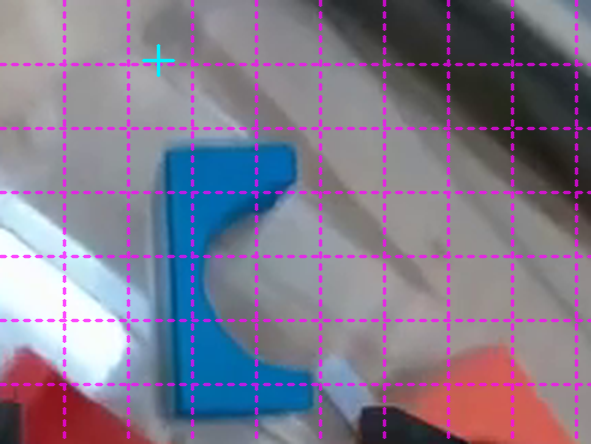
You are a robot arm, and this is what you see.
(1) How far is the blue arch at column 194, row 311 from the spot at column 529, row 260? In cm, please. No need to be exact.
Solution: approximately 10cm
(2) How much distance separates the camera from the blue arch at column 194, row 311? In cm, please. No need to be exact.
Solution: approximately 19cm
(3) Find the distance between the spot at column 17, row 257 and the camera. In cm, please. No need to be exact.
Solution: approximately 22cm
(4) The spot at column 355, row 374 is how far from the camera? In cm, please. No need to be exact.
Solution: approximately 23cm
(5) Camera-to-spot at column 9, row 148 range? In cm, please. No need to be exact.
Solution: approximately 23cm
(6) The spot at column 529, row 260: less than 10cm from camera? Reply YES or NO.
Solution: NO
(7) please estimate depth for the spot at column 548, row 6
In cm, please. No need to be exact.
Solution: approximately 25cm
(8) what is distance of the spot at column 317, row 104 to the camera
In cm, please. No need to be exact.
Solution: approximately 25cm
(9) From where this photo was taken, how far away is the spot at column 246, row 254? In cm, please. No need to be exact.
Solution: approximately 23cm
